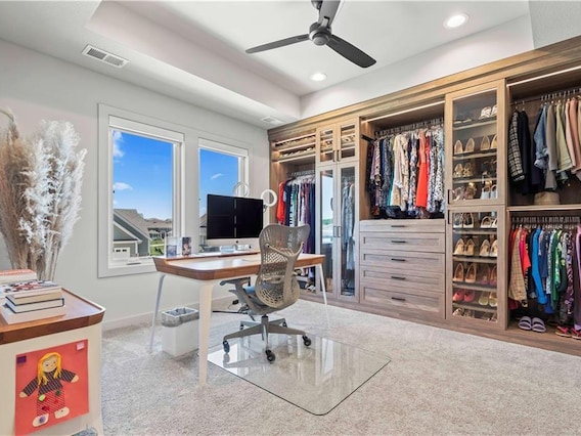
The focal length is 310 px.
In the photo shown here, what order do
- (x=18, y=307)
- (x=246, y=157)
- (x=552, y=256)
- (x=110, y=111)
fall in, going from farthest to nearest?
1. (x=246, y=157)
2. (x=110, y=111)
3. (x=552, y=256)
4. (x=18, y=307)

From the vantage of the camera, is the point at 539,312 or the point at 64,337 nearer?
the point at 64,337

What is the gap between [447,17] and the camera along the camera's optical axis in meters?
2.70

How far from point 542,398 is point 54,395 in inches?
99.9

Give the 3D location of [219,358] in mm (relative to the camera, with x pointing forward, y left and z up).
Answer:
(2450, 548, -1091)

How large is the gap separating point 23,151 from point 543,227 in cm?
438

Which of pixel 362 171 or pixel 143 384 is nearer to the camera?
pixel 143 384

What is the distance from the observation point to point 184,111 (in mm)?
3824

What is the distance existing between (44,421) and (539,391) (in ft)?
8.57

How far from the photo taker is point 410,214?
3.72m

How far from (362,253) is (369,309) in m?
0.67

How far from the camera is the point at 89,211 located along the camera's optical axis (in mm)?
3069

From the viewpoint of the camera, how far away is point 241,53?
3.33 m

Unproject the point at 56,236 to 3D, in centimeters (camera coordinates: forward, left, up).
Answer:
(254, 184, -15)

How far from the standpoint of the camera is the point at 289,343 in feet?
9.00

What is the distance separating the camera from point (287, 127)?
4.63 m

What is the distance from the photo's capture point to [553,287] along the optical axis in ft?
8.55

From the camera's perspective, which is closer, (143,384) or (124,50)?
(143,384)

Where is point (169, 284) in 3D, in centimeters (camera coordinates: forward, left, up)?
(367, 139, -76)

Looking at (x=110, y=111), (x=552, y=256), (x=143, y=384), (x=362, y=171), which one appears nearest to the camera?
(x=143, y=384)

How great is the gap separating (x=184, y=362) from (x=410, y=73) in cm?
355

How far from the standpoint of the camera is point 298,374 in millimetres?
2177

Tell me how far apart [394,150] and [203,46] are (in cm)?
237
